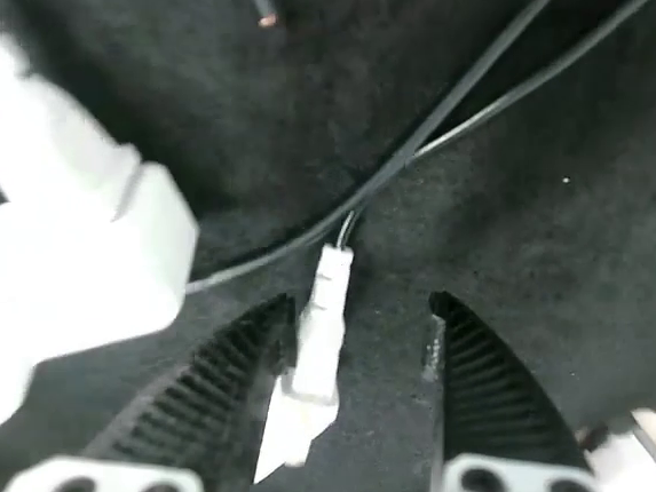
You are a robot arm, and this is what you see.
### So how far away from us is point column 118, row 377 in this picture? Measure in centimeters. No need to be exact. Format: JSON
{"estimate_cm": 15}

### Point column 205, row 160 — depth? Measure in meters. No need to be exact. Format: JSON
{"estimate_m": 0.11}

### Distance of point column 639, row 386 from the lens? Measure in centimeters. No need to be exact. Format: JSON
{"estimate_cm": 19}

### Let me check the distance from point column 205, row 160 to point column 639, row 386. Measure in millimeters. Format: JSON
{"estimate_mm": 179}

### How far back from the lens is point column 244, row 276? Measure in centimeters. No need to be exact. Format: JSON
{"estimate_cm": 13}

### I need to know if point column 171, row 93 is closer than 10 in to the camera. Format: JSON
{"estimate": true}

